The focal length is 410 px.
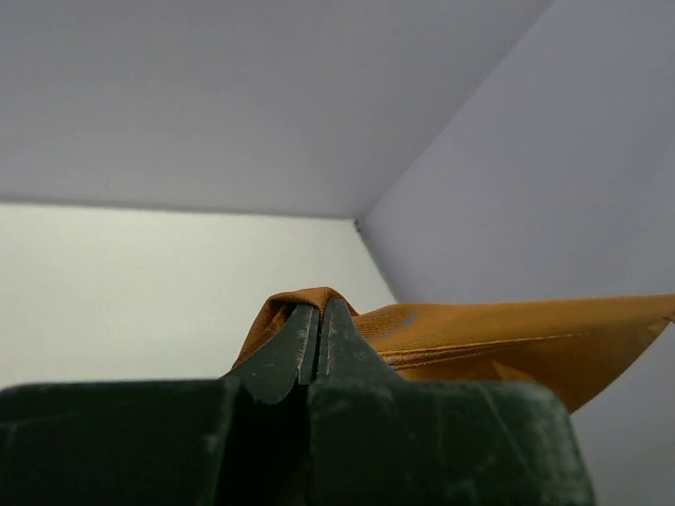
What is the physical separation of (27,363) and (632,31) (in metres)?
1.065

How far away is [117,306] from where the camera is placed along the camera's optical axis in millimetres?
641

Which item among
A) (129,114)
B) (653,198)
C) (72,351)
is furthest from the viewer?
(653,198)

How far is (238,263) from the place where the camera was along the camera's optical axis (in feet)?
2.724

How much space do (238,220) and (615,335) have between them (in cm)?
81.8

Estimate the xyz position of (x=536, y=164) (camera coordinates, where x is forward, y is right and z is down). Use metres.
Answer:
(0.835, 0.399, -0.191)

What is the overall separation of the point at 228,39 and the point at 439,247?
65.0 centimetres

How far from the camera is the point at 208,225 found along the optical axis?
2.778 feet

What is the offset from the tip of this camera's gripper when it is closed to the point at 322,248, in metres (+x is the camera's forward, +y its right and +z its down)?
(0.857, -0.039, -0.042)

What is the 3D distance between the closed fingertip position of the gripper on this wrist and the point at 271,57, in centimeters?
60.4

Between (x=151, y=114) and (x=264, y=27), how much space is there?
0.219 metres

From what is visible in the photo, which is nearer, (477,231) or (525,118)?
(525,118)

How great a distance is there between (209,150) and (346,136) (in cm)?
28.7

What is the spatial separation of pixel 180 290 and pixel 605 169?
2.599ft

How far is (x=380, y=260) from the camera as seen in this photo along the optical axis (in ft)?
3.673

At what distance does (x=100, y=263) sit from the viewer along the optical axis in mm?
667

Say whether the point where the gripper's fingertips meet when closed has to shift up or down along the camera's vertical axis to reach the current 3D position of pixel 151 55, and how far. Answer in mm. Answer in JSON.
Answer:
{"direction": "up", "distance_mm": 298}

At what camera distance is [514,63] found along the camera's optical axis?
857mm

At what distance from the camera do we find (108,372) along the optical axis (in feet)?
1.892

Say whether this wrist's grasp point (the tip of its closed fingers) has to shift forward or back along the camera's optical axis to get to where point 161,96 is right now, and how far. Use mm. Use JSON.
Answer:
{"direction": "forward", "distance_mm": 472}

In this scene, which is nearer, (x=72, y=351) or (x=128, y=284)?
(x=72, y=351)

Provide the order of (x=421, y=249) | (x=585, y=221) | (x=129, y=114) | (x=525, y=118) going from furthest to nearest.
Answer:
1. (x=421, y=249)
2. (x=525, y=118)
3. (x=585, y=221)
4. (x=129, y=114)

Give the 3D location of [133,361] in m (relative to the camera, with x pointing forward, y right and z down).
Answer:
(0.605, -0.306, 0.151)

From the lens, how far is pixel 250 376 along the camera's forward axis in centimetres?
7.8

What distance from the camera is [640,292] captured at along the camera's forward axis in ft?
2.332

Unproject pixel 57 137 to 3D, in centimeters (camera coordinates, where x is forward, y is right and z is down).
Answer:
(60.4, -41.9, -18.0)
